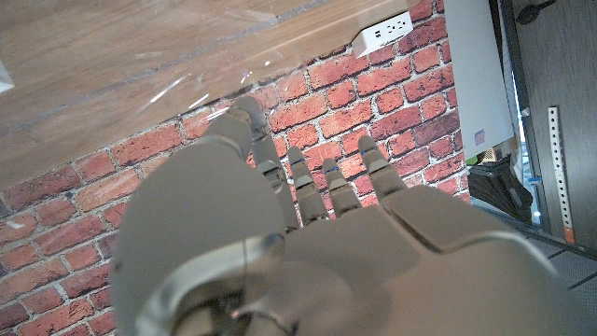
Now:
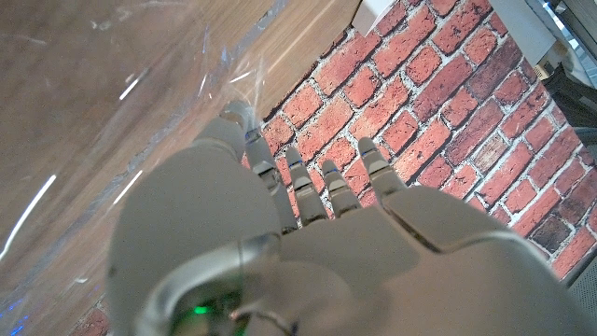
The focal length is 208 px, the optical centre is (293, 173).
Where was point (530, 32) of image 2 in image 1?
[498, 119]
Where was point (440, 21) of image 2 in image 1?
[414, 75]
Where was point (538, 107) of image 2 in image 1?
[453, 169]
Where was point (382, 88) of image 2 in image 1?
[355, 102]
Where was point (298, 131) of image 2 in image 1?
[281, 103]
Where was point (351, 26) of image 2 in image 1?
[350, 45]
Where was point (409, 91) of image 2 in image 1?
[373, 114]
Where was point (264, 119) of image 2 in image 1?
[259, 83]
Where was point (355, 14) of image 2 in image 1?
[355, 38]
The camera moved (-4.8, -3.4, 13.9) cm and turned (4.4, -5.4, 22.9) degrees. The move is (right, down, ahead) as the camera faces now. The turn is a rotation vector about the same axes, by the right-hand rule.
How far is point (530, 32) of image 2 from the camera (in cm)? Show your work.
Same point in image 1: (498, 119)
Lens distortion: small, but non-square pixels can throw off triangulation
Depth by eye ≈ 119.4 cm
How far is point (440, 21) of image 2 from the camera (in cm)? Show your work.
Same point in image 1: (414, 75)
Lens distortion: small, but non-square pixels can throw off triangulation
Depth by eye ≈ 50.2 cm
